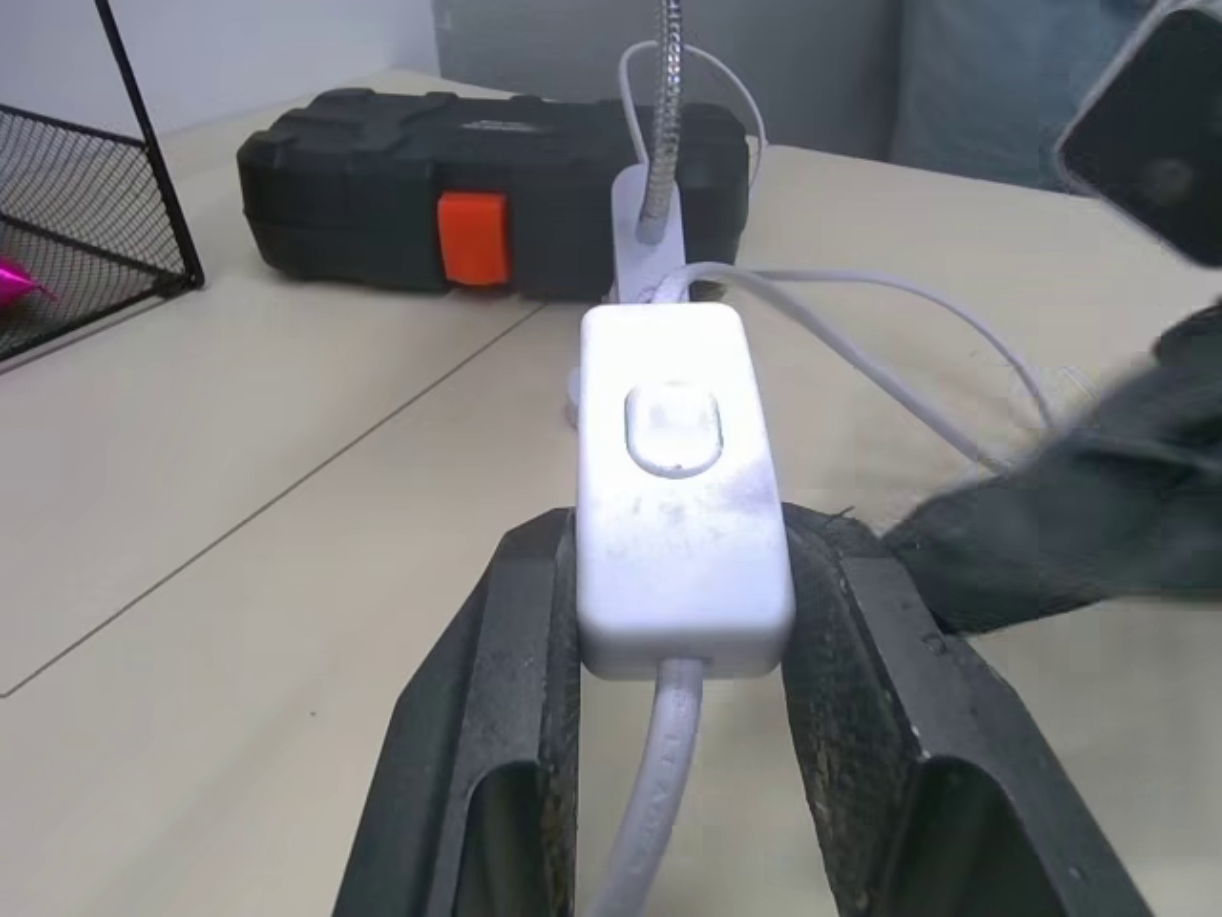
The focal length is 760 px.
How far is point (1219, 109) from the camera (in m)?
0.13
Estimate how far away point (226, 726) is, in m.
0.18
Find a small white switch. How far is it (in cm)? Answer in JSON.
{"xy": [673, 419], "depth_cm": 9.3}
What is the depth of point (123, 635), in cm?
20.7
